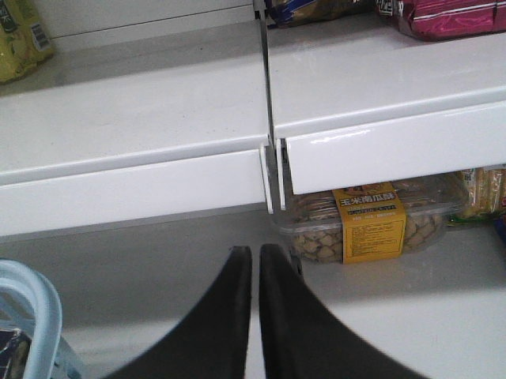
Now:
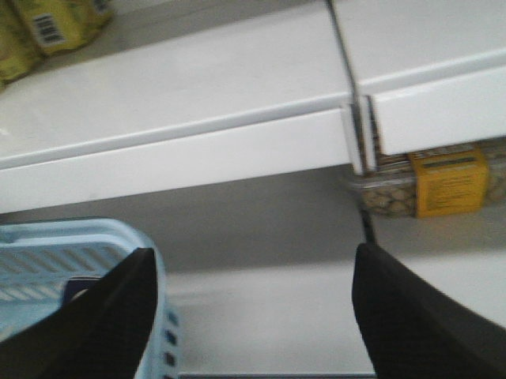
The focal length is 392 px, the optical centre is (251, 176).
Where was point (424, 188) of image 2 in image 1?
[350, 234]
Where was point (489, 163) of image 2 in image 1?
[407, 211]
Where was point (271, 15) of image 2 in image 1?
[207, 64]
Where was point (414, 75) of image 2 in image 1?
[320, 122]
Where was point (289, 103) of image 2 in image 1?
[211, 141]
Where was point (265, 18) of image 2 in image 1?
[201, 66]
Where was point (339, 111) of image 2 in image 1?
[256, 152]
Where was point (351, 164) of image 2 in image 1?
[266, 203]
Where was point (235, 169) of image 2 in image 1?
[155, 203]
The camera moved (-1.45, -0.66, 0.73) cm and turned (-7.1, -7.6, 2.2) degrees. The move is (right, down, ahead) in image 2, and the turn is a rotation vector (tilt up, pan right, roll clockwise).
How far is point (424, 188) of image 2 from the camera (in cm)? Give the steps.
In image 1: (350, 234)
Lens distortion: small
With the camera's turn undone = (350, 234) rotated by (7.1, 7.6, -2.2) degrees = (408, 181)
Disparity in x = 408 − 424 = -16 px
Pixels from centre = 408 − 251 = 157 px
Depth = (focal length × move right − pixels from centre × move ahead) ÷ disparity = (392 × (-1.45) − 157 × 0.73) ÷ (-16) = (-568.4 − 114.61) ÷ (-16) = -683.01 ÷ (-16) = 42.7 cm
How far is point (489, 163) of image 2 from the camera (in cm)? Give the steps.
In image 1: (407, 211)
Lens distortion: small
With the camera's turn undone = (407, 211) rotated by (7.1, 7.6, -2.2) degrees = (471, 156)
Disparity in x = 471 − 489 = -18 px
Pixels from centre = 471 − 251 = 220 px
Depth = (focal length × move right − pixels from centre × move ahead) ÷ disparity = (392 × (-1.45) − 220 × 0.73) ÷ (-18) = (-568.4 − 160.6) ÷ (-18) = -729 ÷ (-18) = 40.5 cm
